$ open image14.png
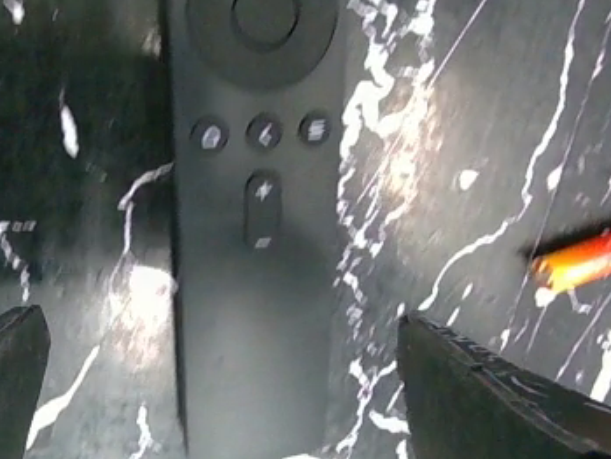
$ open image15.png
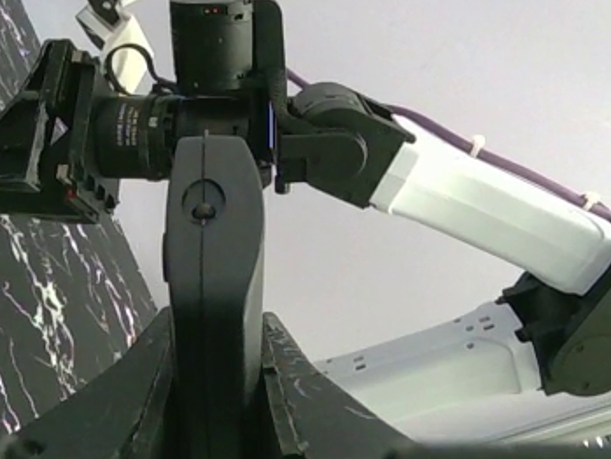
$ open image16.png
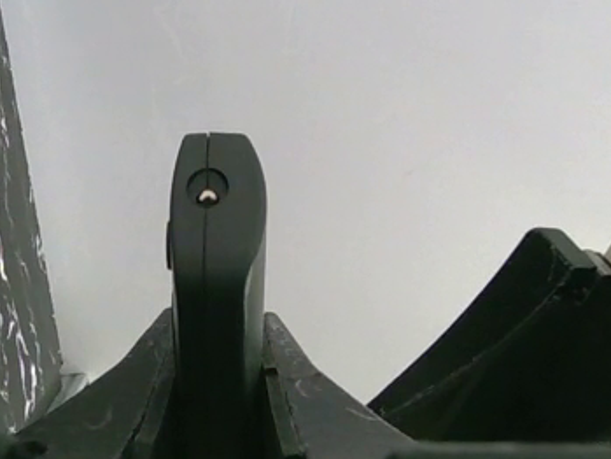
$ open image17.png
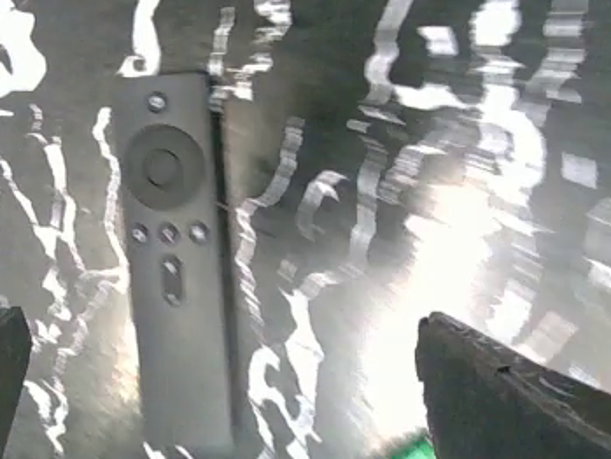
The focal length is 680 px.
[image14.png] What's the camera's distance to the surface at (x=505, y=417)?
3.8 inches
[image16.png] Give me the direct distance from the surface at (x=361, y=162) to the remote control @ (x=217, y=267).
26.6 inches
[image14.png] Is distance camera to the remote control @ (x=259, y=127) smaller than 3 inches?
No
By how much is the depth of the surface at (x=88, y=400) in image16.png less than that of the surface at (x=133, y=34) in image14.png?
2.2 inches
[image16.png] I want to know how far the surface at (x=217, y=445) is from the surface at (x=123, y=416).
0.9 inches
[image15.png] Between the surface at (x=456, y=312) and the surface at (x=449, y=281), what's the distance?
1.6 inches
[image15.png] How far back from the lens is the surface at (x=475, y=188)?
18.6 inches
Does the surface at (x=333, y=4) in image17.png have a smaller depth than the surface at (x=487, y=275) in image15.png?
Yes
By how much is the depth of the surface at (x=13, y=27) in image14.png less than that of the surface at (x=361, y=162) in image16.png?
24.5 inches
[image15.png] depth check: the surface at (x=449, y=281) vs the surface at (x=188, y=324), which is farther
The surface at (x=449, y=281)
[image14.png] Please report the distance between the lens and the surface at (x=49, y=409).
6.7 inches
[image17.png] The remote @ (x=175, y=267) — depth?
10.3 inches
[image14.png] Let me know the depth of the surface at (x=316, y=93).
6.0 inches
